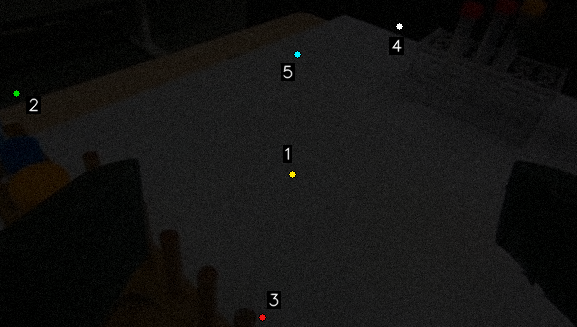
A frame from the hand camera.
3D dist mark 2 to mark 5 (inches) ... 56.5
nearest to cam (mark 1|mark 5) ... mark 1
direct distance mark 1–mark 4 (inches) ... 38.3
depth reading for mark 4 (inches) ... 45.0
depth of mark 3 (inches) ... 9.4
